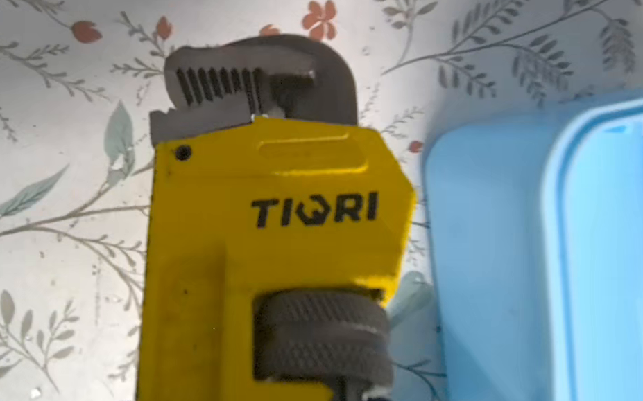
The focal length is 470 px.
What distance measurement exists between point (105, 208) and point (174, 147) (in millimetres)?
93

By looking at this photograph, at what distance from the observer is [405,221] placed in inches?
3.48

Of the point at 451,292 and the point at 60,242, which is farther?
the point at 451,292

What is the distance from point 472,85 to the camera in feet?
0.76

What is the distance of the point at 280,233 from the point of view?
0.09 meters

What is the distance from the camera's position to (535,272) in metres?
0.17

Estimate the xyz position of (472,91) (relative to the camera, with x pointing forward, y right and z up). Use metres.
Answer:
(0.231, 0.069, 0.049)

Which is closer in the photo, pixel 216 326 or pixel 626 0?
pixel 216 326

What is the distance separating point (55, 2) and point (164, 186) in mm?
108

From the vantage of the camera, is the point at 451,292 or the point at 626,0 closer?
the point at 451,292

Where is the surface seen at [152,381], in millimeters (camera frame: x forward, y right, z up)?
(81, -30, -30)

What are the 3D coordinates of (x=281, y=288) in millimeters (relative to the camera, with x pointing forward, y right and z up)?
(83, -8, -14)

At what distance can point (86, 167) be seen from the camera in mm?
159

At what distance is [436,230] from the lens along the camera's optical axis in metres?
0.22

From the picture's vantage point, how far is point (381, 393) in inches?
3.53

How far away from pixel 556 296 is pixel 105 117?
0.16 m

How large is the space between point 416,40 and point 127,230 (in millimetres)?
145

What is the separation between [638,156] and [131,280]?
0.881ft

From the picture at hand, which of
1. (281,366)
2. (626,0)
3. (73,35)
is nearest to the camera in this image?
(281,366)

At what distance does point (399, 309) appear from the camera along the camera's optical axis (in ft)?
0.75

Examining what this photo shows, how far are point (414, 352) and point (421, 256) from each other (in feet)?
0.14

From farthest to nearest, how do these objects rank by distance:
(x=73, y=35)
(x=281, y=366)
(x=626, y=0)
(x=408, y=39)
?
(x=626, y=0) → (x=408, y=39) → (x=73, y=35) → (x=281, y=366)

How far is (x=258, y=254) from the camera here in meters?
0.08
